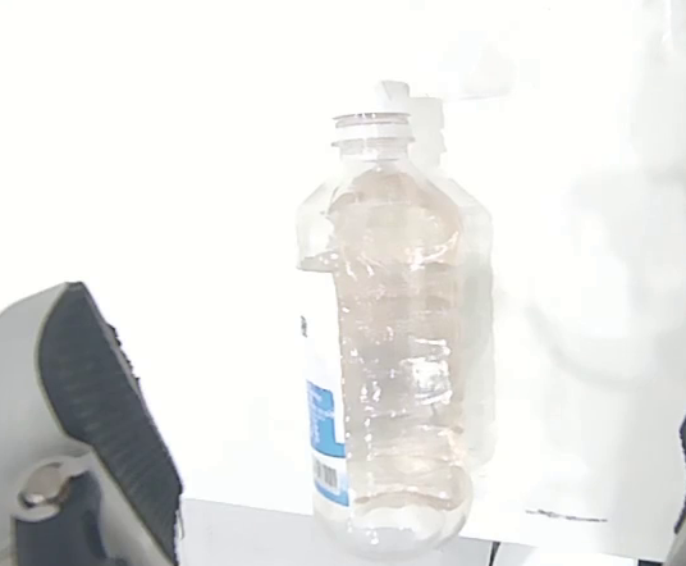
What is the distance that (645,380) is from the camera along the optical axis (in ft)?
0.809

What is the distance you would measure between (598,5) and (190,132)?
0.599 ft

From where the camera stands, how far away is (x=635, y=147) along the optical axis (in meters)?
0.231

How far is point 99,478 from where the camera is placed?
0.095m

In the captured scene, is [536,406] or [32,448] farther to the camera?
[536,406]

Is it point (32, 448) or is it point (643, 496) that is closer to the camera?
point (32, 448)

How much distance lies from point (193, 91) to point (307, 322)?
128 millimetres

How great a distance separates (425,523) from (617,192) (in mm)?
155

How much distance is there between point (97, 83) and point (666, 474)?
1.035 feet

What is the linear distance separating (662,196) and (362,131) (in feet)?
0.398

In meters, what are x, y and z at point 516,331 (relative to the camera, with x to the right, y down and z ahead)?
(0.076, 0.021, 0.260)

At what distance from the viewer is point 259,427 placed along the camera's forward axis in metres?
0.310

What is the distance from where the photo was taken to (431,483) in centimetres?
24.9

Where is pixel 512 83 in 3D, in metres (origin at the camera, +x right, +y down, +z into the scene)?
(0.068, -0.080, 0.241)

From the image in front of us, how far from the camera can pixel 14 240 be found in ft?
1.099

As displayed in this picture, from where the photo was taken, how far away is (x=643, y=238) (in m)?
0.236

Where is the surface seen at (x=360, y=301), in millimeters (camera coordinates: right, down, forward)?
(7, 7, 228)

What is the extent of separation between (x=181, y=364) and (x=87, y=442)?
0.727ft

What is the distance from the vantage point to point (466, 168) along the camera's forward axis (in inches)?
9.99

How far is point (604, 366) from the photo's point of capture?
251 millimetres

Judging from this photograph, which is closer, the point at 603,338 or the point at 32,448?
the point at 32,448
